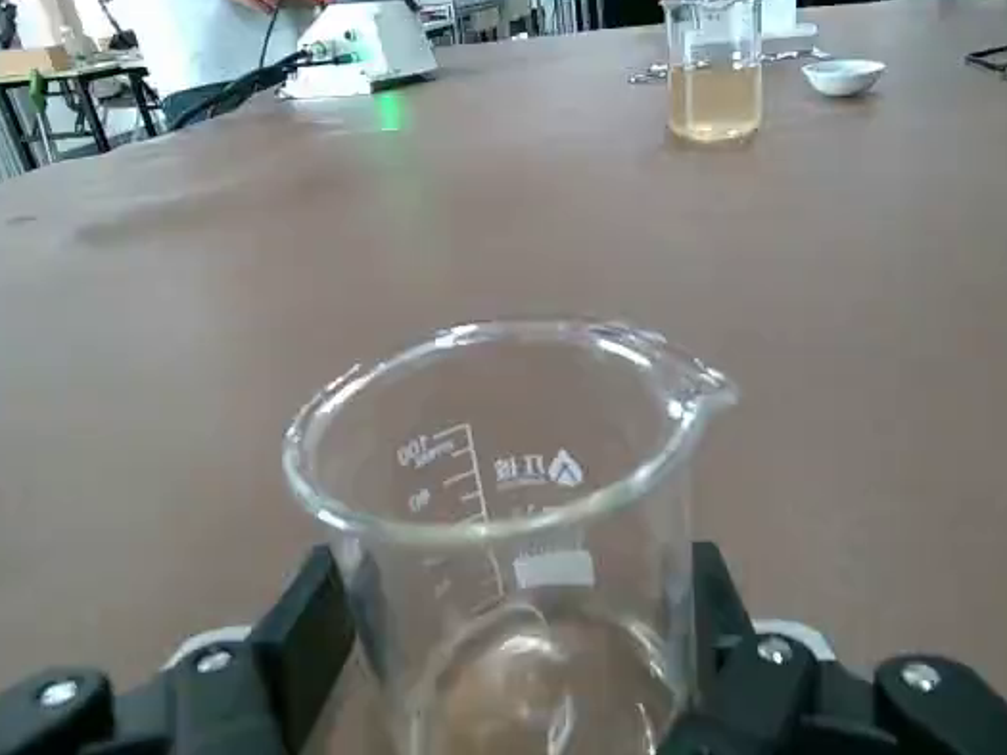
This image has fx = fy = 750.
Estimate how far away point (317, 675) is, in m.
0.123
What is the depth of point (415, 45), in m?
1.074
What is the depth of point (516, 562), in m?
0.113
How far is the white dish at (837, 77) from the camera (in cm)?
62.0
